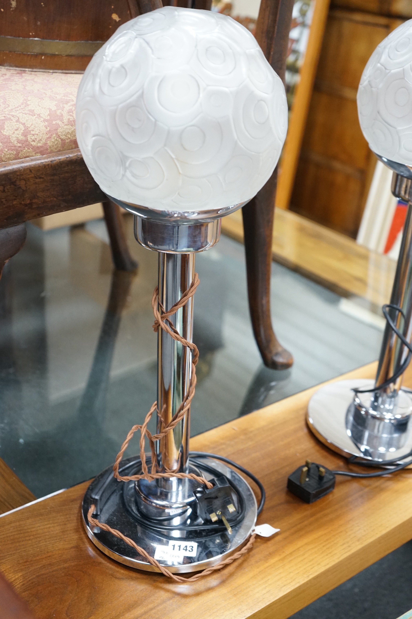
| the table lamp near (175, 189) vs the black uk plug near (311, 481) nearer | table lamp |
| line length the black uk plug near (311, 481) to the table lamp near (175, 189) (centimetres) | 42.7 |
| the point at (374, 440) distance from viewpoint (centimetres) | 117.0 |
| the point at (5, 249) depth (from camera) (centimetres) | 101.6 |
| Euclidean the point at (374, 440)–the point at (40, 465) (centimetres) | 41.1 |
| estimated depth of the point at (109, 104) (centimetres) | 79.2 |
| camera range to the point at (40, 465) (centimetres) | 120.2 |
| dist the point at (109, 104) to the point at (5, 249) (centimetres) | 27.9 |
